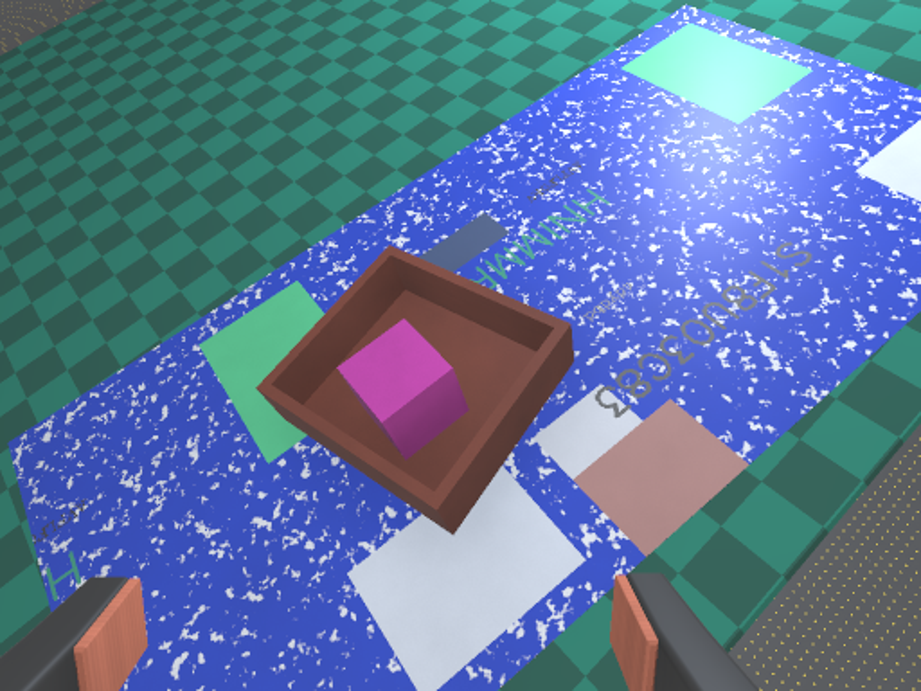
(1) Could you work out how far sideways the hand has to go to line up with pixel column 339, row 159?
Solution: left 0.063 m
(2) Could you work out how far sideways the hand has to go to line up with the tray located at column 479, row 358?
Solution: right 0.035 m
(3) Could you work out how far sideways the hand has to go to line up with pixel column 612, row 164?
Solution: right 0.131 m
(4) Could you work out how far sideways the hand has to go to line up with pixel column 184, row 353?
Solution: left 0.150 m
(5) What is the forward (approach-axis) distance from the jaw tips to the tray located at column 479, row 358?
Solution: about 0.223 m
